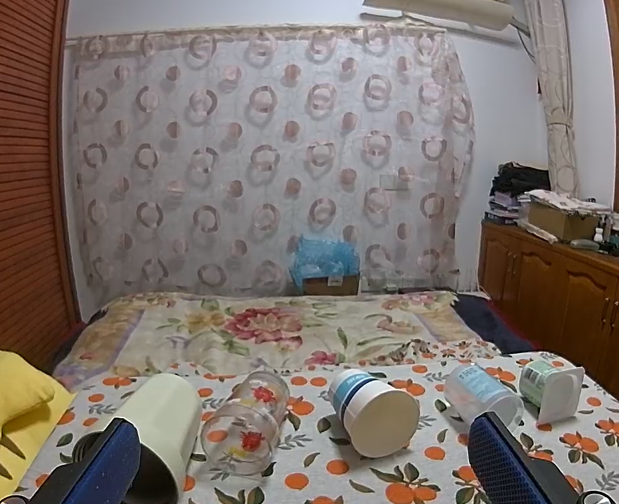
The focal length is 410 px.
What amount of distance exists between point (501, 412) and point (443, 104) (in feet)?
7.235

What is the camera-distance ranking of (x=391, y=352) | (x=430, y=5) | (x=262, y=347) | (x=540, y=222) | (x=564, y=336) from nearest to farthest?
(x=391, y=352), (x=262, y=347), (x=564, y=336), (x=540, y=222), (x=430, y=5)

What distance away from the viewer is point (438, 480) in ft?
1.018

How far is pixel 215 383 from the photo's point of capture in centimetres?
48.2

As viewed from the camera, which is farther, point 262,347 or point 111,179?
point 111,179

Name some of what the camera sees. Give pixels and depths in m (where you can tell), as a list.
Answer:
- cream tumbler (160, 437): 0.264 m
- blue label (482, 394): 0.359 m
- blue band (349, 391)
- green label (552, 384): 0.374 m
- floral quilt (279, 328): 1.333 m

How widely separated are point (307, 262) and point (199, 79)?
3.927 ft

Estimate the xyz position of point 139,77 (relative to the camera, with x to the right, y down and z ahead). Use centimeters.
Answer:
(-93.8, -100.7, 201.9)

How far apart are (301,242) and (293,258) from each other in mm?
105

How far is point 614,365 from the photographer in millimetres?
1246

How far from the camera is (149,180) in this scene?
7.024 feet

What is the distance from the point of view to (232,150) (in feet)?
7.127

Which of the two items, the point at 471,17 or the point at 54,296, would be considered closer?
the point at 54,296

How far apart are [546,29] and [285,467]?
255.4cm

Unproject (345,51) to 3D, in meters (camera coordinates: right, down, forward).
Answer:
(0.203, -1.143, 2.122)

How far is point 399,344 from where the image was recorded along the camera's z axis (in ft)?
3.926

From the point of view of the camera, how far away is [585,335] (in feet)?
4.716

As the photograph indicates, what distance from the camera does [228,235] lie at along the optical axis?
7.400 feet
